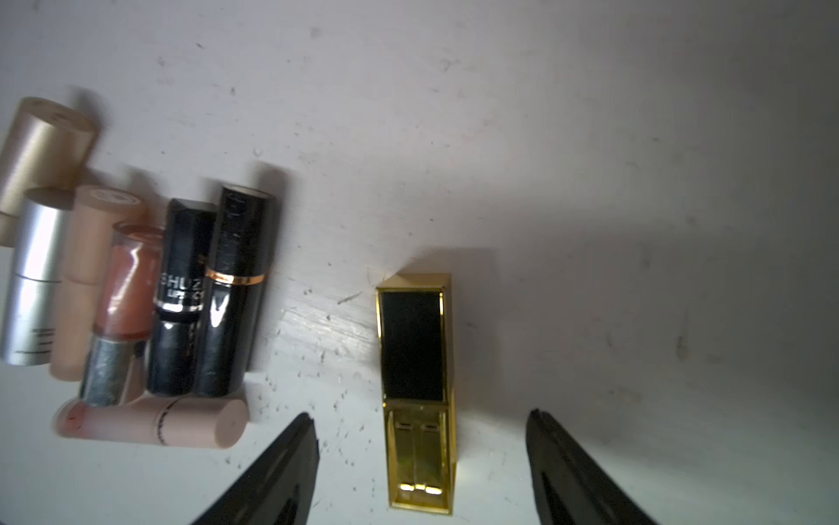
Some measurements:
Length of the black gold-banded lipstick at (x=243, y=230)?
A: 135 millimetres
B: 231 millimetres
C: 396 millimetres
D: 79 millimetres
D: 79 millimetres

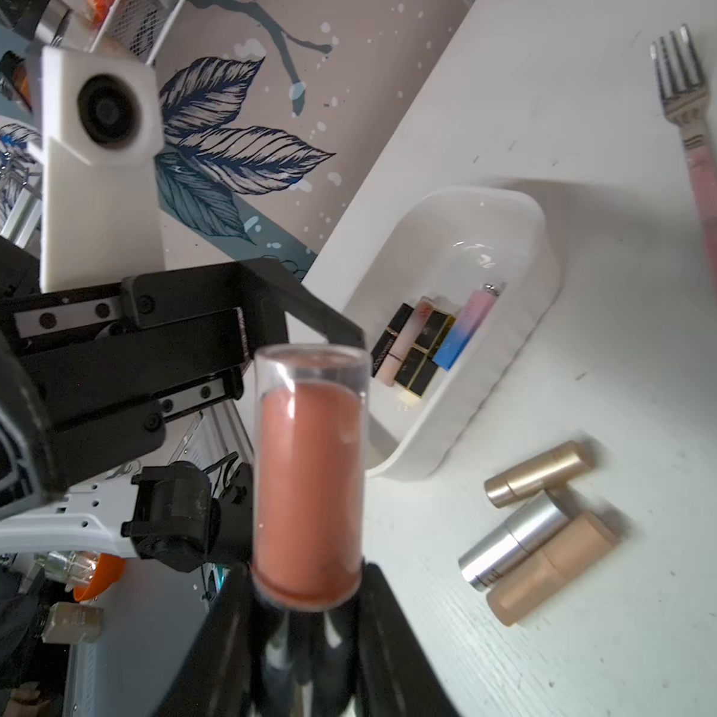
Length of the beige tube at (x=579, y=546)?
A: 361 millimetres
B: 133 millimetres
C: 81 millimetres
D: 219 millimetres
C: 81 millimetres

